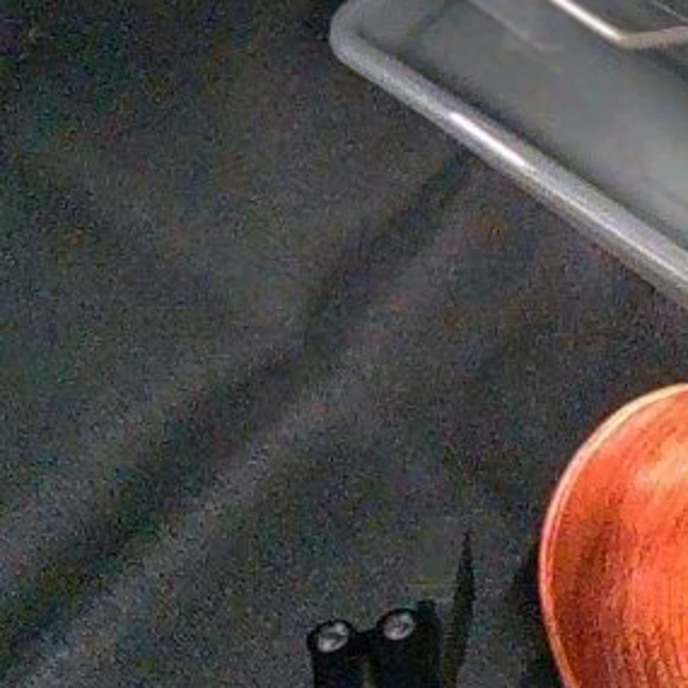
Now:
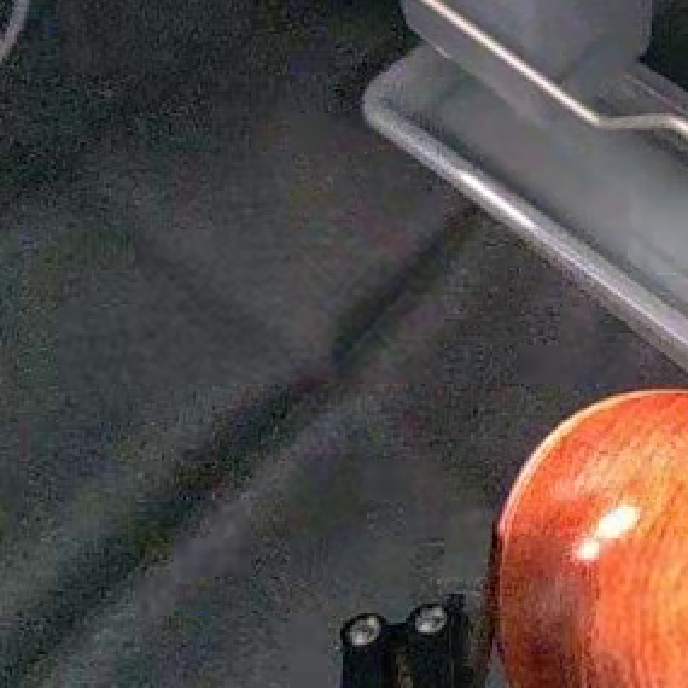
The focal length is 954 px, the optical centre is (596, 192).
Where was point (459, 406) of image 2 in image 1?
[457, 388]
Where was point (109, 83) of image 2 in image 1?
[30, 21]
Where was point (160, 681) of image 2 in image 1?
out of view
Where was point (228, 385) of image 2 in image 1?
[182, 372]
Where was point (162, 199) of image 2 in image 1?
[97, 155]
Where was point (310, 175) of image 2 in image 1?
[270, 121]
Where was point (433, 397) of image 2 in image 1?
[425, 378]
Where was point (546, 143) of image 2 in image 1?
[547, 75]
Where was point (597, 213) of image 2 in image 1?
[610, 155]
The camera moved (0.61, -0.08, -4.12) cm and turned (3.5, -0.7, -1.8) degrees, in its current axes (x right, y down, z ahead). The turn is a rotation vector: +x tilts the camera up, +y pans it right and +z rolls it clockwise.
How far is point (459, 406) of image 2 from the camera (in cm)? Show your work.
Same point in image 1: (457, 388)
Lens distortion: small
With the camera's turn undone = (457, 388) rotated by (-3.5, 0.7, 1.8) degrees = (460, 445)
Disparity in y = 445 - 406 = 39 px
Pixels from centre = 445 - 192 = 253 px
Depth = (focal length * move down - pixels from centre * move ahead) / disparity = (954 * (-0.08) - 253 * (-4.12)) / 39 = (-76.32 - (-1042.36)) / 39 = 966.04 / 39 = 24.8 cm
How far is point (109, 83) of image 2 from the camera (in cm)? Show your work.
Same point in image 1: (30, 21)
Lens distortion: small
With the camera's turn undone = (30, 21) rotated by (-3.5, 0.7, 1.8) degrees = (56, 64)
Disparity in x = 56 - 109 = -53 px
Pixels from centre = 56 - 596 = -540 px
Depth = (focal length * move right - pixels from centre * move ahead) / disparity = (954 * 0.61 - (-540) * (-4.12)) / (-53) = (581.94 - 2224.8) / (-53) = -1642.86 / (-53) = 31.0 cm
